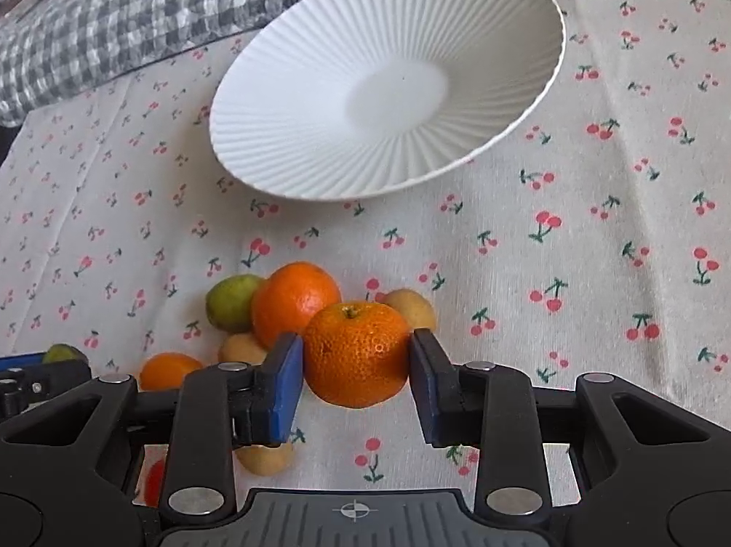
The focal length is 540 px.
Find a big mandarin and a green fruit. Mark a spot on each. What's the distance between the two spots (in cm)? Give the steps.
Big mandarin: pixel (357, 341), depth ~ 13.1 cm
Green fruit: pixel (228, 301), depth ~ 25.8 cm
Offset in the image plane ~ 6.4 cm
Depth offset = 25.8 - 13.1 = 12.7 cm
Distance = sqrt(offset in the image plane**2 + depth offset**2) = sqrt(6.4**2 + 12.7**2) = 14.2 cm
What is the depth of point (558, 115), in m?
0.28
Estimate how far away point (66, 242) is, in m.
0.38
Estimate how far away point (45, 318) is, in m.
0.34
